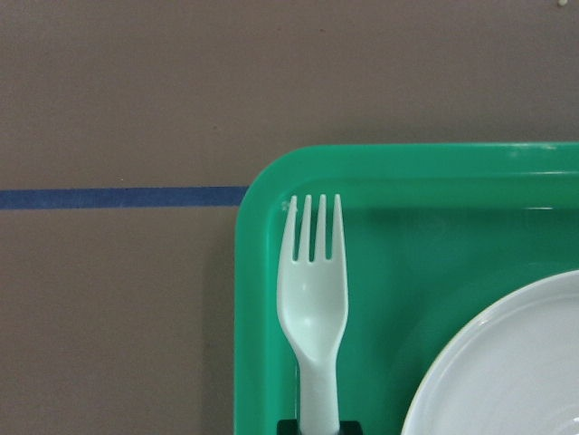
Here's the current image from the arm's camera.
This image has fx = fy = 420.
Q: If you stretched a string from the point at (474, 196) straight to the point at (492, 258), how long would it be? A rough figure will do.
A: 3 centimeters.
Q: At what distance from the camera does the point at (53, 19) appear? A rough figure will do.
A: 21 centimeters.
Q: Compute the norm of the vector from the point at (267, 244) to the point at (325, 406). A rough figure will do.
A: 7 centimeters.
Q: Does the gap between the lens and the point at (267, 244) exceed 9 centimeters? Reply YES or NO.
A: YES.
Q: Guess how far the point at (474, 196) is from the lens. A rough figure will do.
A: 19 centimeters.
Q: Assess if the point at (325, 406) is at a larger distance from the camera than the point at (492, 258). Reply YES or NO.
A: NO.
Q: What is the depth value of the point at (249, 65)? A rough figure will do.
A: 21 centimeters.
Q: Please report the distance between the lens and the point at (210, 215). A rough figure will do.
A: 21 centimeters.
